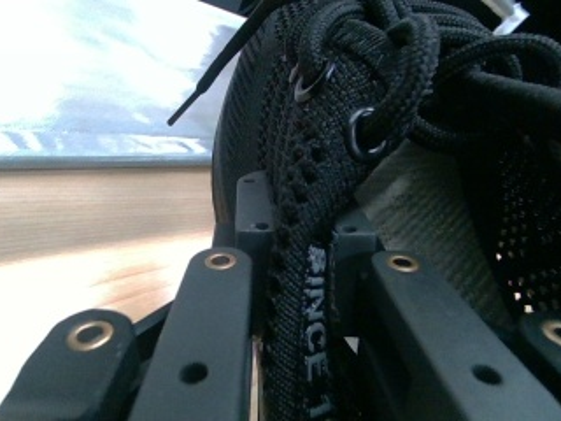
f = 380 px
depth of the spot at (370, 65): 8.9 centimetres
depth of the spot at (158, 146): 26.4 centimetres
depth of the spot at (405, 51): 8.4 centimetres
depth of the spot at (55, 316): 16.0 centimetres
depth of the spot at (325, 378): 8.0 centimetres
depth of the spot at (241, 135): 14.5 centimetres
